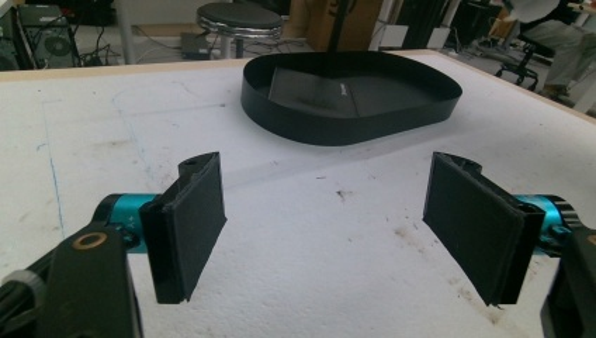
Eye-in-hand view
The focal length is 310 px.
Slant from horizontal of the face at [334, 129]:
90°
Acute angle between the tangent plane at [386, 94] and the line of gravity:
88°
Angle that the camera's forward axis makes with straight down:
53°
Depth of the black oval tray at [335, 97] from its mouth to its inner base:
1 inch
